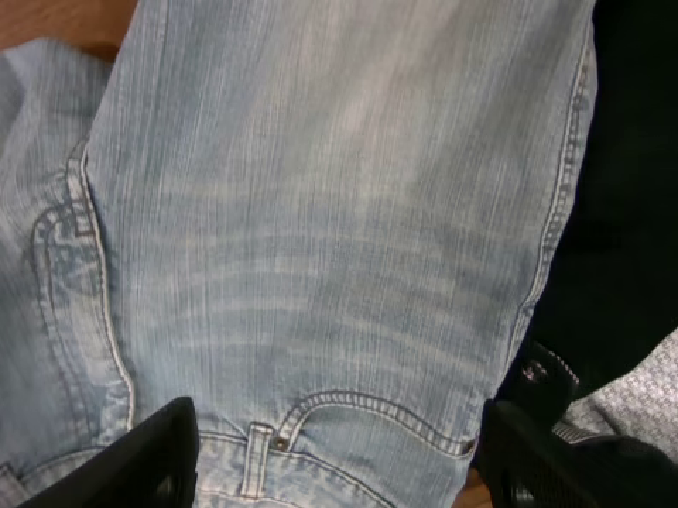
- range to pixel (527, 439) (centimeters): 7.3
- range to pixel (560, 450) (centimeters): 6.9
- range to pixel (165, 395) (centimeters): 24.6
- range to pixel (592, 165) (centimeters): 19.0
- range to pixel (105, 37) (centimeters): 26.0
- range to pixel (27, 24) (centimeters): 26.0
